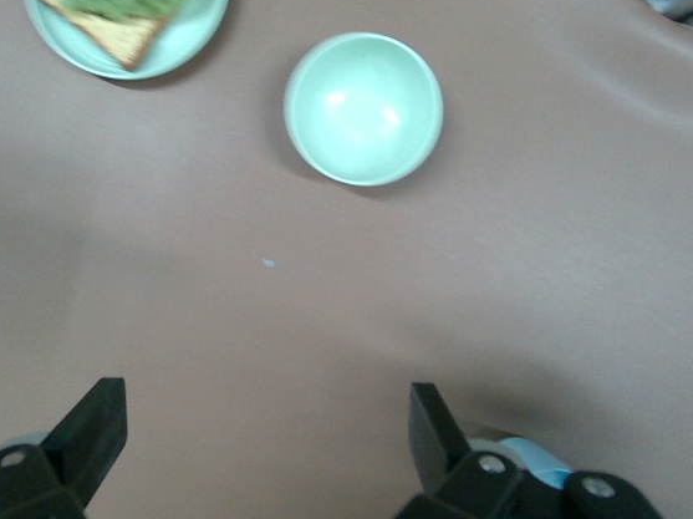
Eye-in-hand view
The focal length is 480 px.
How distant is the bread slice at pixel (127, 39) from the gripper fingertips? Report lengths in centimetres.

41.6 centimetres

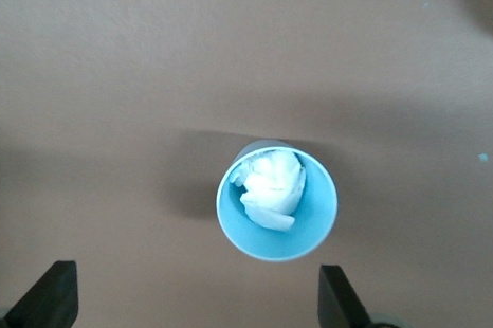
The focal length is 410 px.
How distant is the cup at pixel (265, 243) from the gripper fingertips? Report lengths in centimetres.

13.1 centimetres

